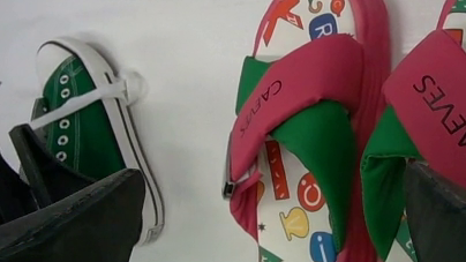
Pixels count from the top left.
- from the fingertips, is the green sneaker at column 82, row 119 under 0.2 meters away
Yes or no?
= No
